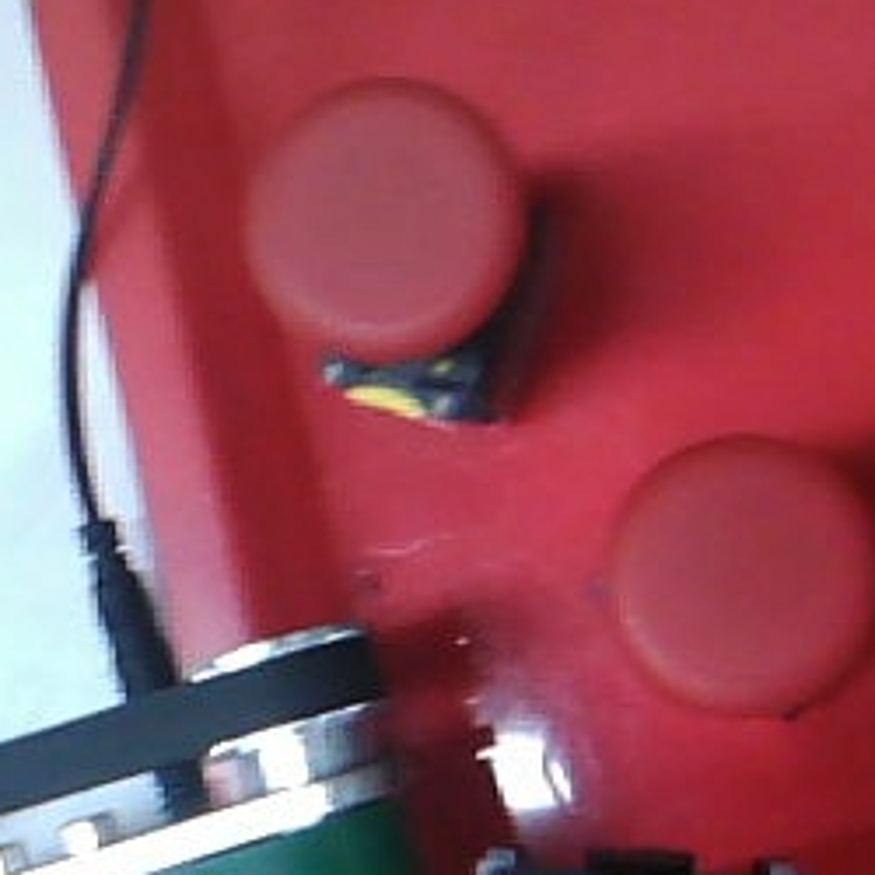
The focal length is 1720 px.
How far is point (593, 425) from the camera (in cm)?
30.8
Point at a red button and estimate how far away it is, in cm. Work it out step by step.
Position in the image: (386, 204)
Opposite edges: (250, 222), (526, 222)
Size in the image = 526 - 250 = 276 px
Physical size: about 3.8 cm
Distance from the camera = focal length * physical size / size in the image = 1720 * 3.8 / 276 = 23.7 cm
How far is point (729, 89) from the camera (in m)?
0.312
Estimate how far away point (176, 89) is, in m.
0.303
